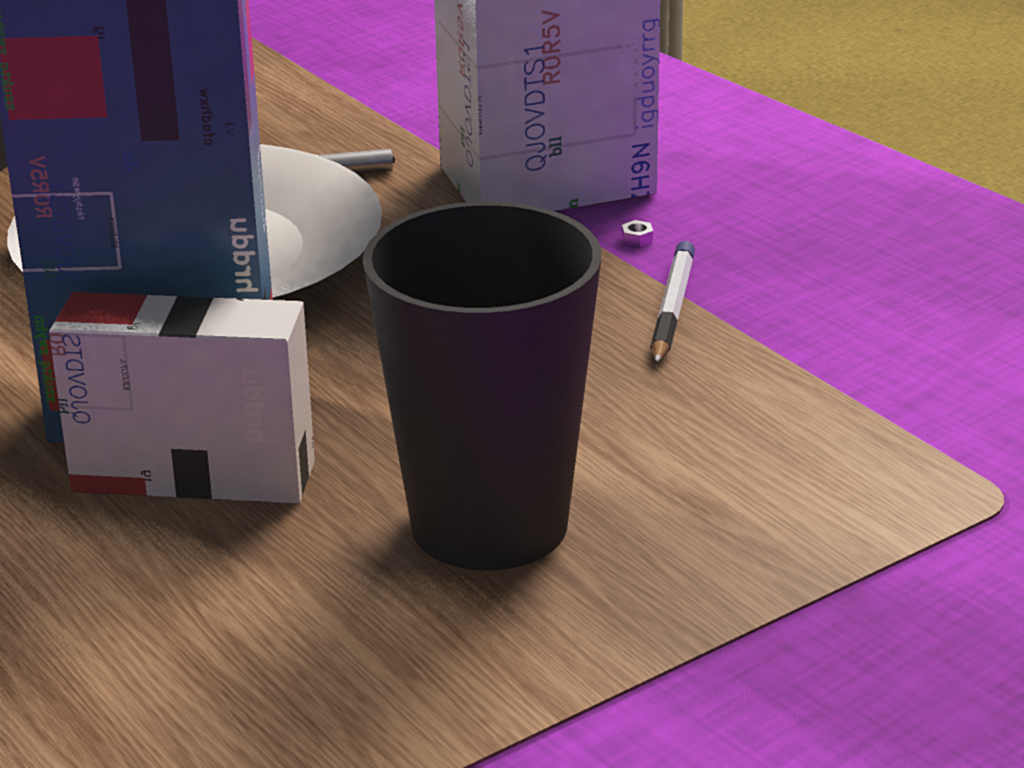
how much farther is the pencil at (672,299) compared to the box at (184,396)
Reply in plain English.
I'd say 0.133 m.
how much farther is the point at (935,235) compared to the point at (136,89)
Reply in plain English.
I'd say 0.217 m.
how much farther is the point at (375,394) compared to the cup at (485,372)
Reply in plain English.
I'd say 0.158 m.
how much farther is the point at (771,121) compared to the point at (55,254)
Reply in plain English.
I'd say 0.292 m.
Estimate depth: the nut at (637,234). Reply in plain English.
1.030 m or so.
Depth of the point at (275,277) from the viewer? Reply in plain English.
Roughly 1.002 m.
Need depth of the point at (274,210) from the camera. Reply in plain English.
I'd say 1.059 m.
